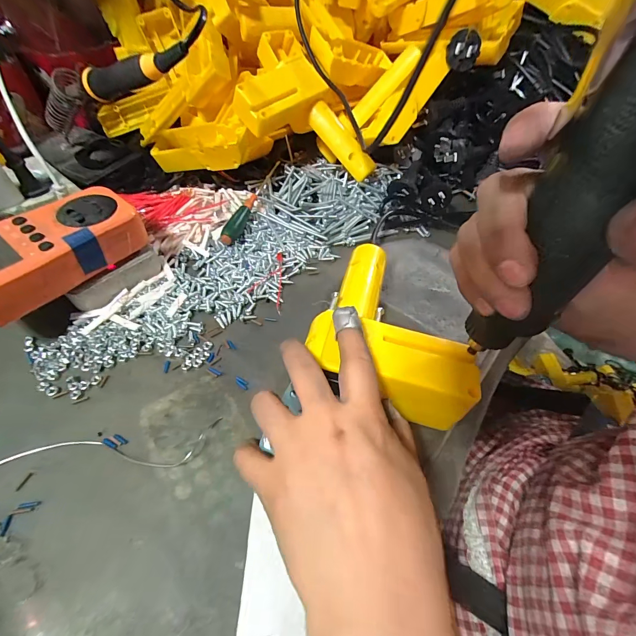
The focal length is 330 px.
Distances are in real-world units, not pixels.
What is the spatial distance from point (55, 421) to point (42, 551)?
0.261 feet

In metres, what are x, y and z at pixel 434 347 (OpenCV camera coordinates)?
(0.078, 0.019, 0.221)

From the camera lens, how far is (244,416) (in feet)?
0.77

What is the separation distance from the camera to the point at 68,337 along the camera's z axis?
0.27 m

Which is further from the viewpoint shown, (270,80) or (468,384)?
(270,80)

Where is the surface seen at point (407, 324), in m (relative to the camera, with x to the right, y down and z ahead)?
(0.080, 0.006, 0.295)

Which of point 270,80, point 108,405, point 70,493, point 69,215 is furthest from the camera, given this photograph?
point 270,80

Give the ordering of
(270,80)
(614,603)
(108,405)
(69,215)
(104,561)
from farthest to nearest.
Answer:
(270,80)
(69,215)
(108,405)
(104,561)
(614,603)

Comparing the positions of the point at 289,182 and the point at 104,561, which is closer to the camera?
the point at 104,561

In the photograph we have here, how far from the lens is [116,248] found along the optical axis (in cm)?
26.9

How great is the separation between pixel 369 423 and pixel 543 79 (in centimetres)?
49.7

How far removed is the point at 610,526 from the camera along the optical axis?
168 mm

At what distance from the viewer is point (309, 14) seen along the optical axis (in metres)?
0.41

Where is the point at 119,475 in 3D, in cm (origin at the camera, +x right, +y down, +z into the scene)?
(-12.4, 9.8, 20.8)

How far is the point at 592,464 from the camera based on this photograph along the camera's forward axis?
0.692ft

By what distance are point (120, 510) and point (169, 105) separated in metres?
0.47

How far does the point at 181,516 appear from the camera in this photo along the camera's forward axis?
0.20 m

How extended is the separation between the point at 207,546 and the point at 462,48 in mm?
491

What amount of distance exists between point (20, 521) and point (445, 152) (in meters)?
0.49

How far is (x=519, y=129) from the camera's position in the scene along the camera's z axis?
12.0cm

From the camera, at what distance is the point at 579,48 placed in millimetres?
421

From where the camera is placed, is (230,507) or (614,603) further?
(230,507)
